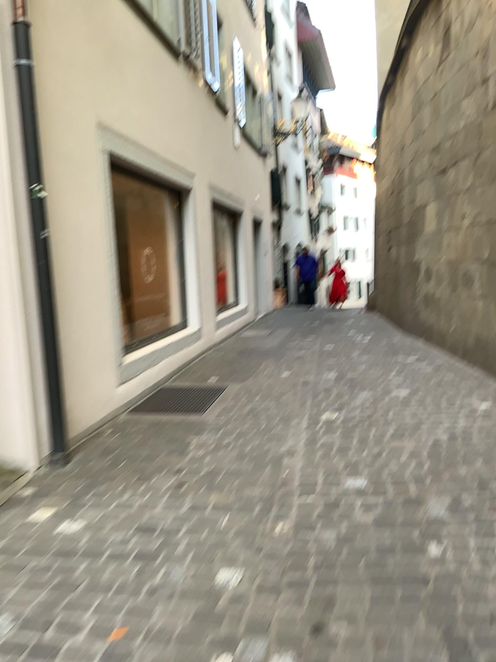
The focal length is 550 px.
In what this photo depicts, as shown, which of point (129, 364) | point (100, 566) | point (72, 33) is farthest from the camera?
point (129, 364)

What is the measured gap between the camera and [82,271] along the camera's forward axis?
390 cm

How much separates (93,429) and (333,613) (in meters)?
2.47

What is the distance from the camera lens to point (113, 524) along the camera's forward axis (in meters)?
2.52

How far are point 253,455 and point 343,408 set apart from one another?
114cm

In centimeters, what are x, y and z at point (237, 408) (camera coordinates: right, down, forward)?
(-7, 68, 440)

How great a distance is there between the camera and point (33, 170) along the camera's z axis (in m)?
3.28

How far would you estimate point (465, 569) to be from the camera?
6.67 feet

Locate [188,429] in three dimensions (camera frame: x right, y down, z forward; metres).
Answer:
(-0.41, 0.75, 3.90)

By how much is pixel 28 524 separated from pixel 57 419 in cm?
91

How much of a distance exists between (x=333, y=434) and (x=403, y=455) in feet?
1.85

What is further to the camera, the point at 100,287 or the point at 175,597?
the point at 100,287

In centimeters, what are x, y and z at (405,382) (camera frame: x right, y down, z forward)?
(139, 52, 484)

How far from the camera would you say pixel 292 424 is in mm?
3924

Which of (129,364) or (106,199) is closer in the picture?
(106,199)

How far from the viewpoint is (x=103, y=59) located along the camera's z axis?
4305 mm

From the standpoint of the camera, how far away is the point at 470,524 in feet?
7.66

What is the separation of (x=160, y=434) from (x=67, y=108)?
2.28 meters

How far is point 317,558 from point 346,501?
0.51m

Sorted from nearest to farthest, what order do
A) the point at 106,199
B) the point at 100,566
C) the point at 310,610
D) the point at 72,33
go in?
the point at 310,610
the point at 100,566
the point at 72,33
the point at 106,199

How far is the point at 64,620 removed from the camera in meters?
1.85

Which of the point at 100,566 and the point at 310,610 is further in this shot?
the point at 100,566

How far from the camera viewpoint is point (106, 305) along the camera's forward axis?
13.7ft
